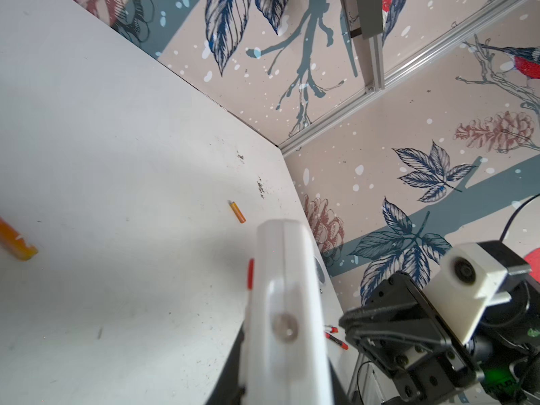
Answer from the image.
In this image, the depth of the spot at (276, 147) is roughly 87.2 cm.
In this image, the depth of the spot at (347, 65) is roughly 68.6 cm.
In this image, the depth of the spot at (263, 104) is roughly 71.2 cm.
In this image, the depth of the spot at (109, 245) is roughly 23.4 cm.
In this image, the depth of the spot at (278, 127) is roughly 84.1 cm.
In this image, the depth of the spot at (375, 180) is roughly 77.1 cm.
